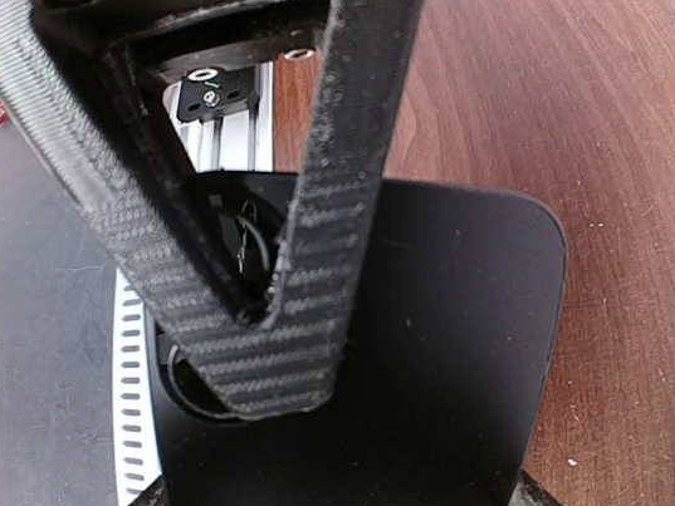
camera range to pixel 483,499 (centimeters): 7.4
pixel 387,369 camera range (centimeters): 6.8
range to pixel 503,173 (centimeters): 23.8
range to pixel 464,284 (centimeters): 6.8
more distant: pixel 133,334 or pixel 391,241: pixel 133,334
lens-to-pixel 668,96 distance (centimeters): 22.4
d(pixel 503,173, pixel 391,241) (centimeters): 20.0
